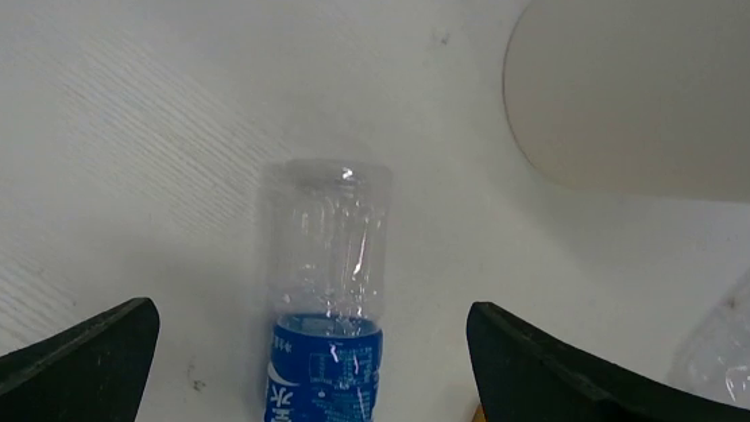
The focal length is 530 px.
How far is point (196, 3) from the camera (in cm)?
29.7
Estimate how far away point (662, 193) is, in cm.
31.5
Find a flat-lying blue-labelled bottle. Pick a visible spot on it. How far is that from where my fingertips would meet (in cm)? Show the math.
Where the fingertips would meet: at (312, 309), depth: about 14.9 cm
Flat-lying blue-labelled bottle: at (327, 268), depth: about 33.6 cm
Forward = object depth - fingertip depth = 33.6 - 14.9 = 18.7 cm
Right of the fingertips: about 0.2 cm
Down from the fingertips: about -0.5 cm
Total distance = sqrt(forward^2 + right^2 + down^2) = sqrt(18.7^2 + 0.2^2 + (-0.5)^2) = 18.7 cm
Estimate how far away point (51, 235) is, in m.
0.281
